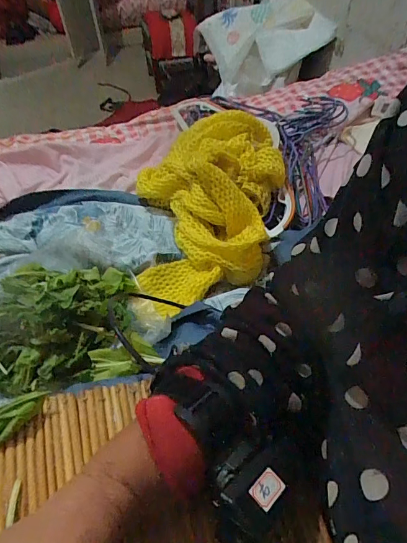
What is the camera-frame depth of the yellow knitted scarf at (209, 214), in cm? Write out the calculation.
Edges: (202, 118), (202, 298)
Actual size across the view ≈ 26.2 cm
Size in pixels = 298 - 118 = 180 px
Focal length ≈ 380 px
Depth = focal length * actual size / size in pixels = 380 * 26.2 / 180 = 55.3 cm
